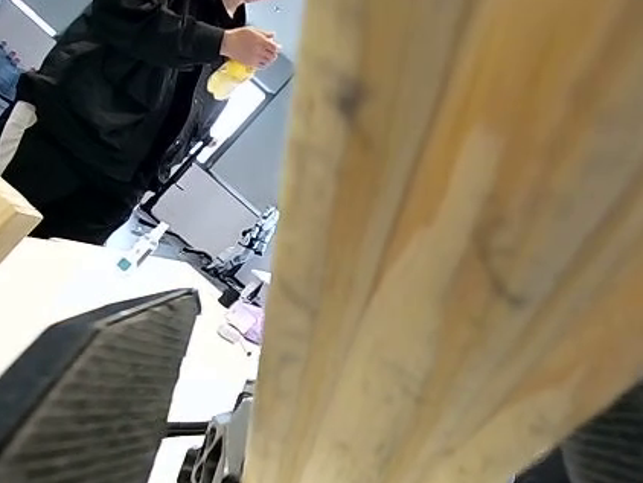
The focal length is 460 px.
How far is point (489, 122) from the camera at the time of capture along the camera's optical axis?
43 millimetres

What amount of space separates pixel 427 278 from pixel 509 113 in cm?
2.0

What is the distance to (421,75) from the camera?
45 millimetres

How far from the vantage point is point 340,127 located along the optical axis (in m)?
0.051

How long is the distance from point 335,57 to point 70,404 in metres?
0.053

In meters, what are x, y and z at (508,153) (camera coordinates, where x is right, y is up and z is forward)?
(0.018, 0.009, 0.043)

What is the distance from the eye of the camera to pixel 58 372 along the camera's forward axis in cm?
6.2

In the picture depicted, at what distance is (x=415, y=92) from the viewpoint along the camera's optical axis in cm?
4.6

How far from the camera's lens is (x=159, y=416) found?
3.35 inches

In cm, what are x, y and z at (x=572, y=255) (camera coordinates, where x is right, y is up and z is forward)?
(2.7, -0.1, 4.7)

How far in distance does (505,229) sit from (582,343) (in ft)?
0.065

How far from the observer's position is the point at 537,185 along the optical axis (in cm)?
4.4

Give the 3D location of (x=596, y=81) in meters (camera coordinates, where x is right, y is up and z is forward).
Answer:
(0.024, 0.014, 0.039)

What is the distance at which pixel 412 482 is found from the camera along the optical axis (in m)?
0.082

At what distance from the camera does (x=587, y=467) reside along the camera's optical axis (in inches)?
2.54

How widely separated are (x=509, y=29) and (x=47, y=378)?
0.212ft
